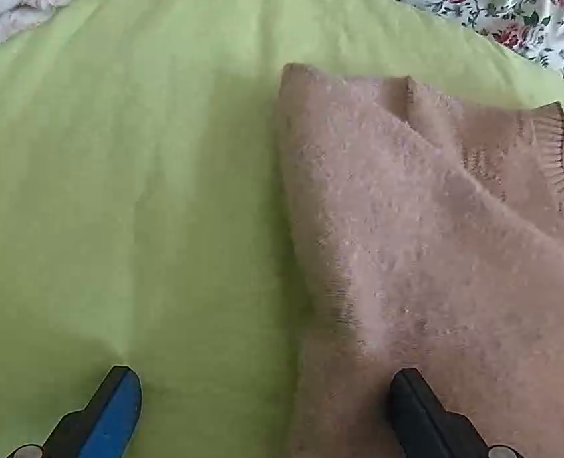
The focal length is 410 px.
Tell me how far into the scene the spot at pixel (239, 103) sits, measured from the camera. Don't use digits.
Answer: eighteen centimetres
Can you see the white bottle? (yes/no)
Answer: no
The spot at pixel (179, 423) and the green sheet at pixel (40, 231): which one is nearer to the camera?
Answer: the spot at pixel (179, 423)
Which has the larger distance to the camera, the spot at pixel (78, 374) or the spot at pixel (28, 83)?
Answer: the spot at pixel (28, 83)
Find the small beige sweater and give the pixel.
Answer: (472, 271)
